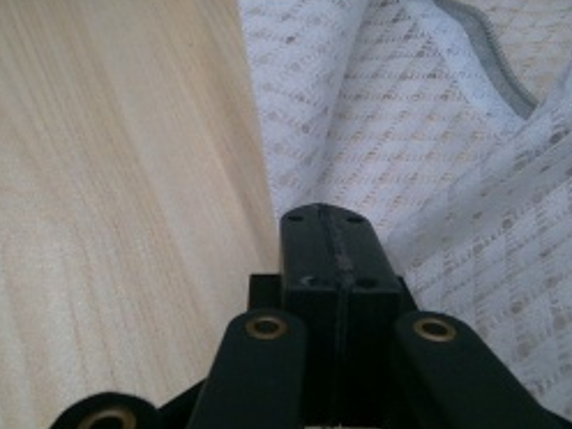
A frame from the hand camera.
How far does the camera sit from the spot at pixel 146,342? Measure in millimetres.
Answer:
108 millimetres.
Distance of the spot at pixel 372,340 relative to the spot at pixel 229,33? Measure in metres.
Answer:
0.105 metres.
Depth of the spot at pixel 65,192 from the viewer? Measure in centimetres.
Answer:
12.5 centimetres.
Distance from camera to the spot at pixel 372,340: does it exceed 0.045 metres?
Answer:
Yes.
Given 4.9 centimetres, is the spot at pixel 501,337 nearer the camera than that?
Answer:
No.
